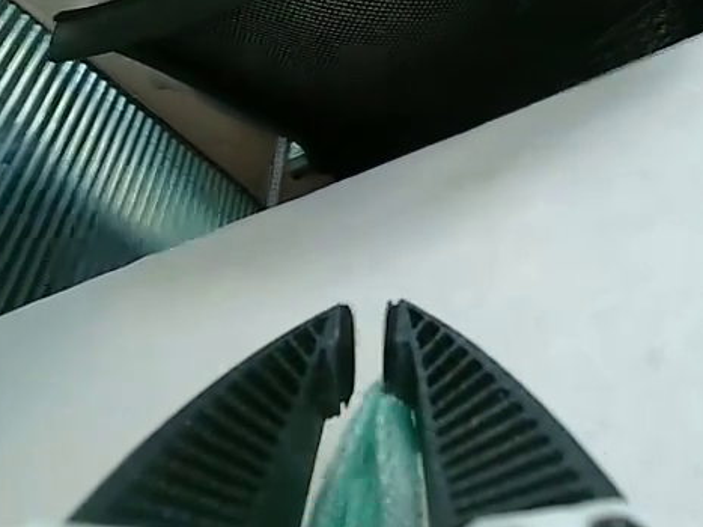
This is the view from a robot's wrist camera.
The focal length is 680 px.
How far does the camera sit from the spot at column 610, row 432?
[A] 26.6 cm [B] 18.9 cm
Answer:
A
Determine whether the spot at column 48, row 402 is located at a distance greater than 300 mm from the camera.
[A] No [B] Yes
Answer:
B
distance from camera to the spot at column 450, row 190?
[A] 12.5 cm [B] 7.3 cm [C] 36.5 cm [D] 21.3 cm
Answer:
C
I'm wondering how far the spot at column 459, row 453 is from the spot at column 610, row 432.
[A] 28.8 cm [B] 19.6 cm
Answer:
B
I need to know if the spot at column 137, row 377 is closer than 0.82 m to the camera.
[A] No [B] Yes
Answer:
B
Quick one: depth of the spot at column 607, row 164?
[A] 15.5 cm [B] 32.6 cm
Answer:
B
